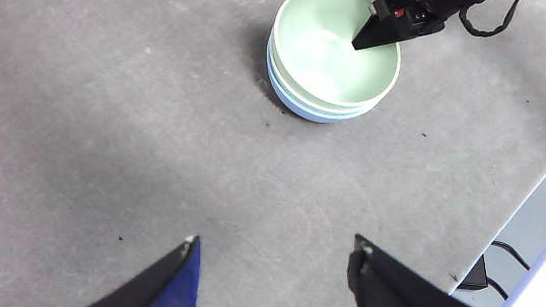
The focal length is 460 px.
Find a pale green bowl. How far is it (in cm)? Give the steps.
Position in the image: (320, 20)
Endpoints: (286, 0), (383, 96)
Size in the image = sqrt((383 - 286)^2 + (96 - 0)^2) = 136 px
True size: about 14.2 cm
Distance = focal length * true size / size in the image = 460 * 14.2 / 136 = 48.0 cm
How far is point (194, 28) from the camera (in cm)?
55.1
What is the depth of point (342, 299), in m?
0.441
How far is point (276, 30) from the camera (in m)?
0.461
